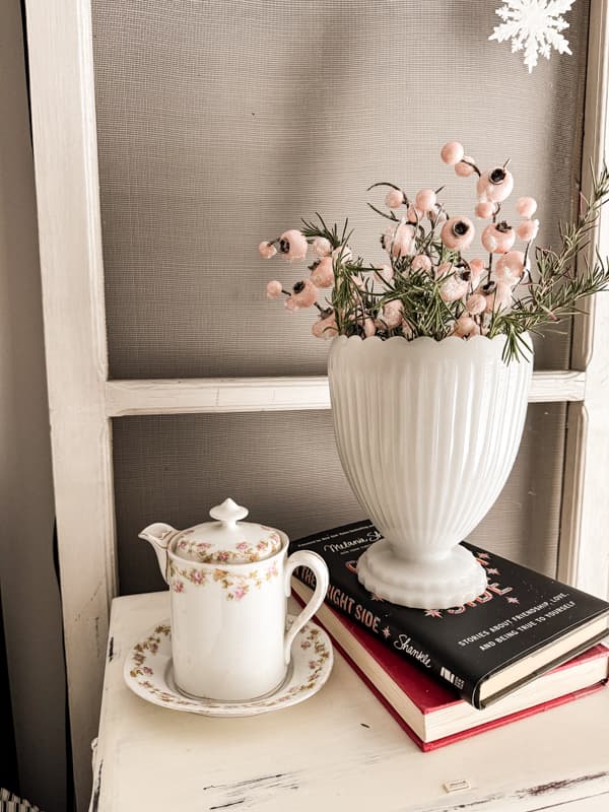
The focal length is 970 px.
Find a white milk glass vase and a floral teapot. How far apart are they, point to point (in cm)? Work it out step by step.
White milk glass vase: at (425, 454), depth ~ 69.1 cm
Floral teapot: at (230, 603), depth ~ 66.5 cm
Gap in the image plane ~ 17.0 cm
Depth gap = 69.1 - 66.5 = 2.6 cm
Distance = sqrt(gap in the image plane**2 + depth gap**2) = sqrt(17.0**2 + 2.6**2) = 17.2 cm
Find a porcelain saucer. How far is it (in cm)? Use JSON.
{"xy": [165, 692], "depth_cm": 68.5}
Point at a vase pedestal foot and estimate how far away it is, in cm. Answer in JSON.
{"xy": [421, 578], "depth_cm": 73.3}
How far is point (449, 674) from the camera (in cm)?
65.6
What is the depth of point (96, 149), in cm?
82.2
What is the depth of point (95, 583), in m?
0.86
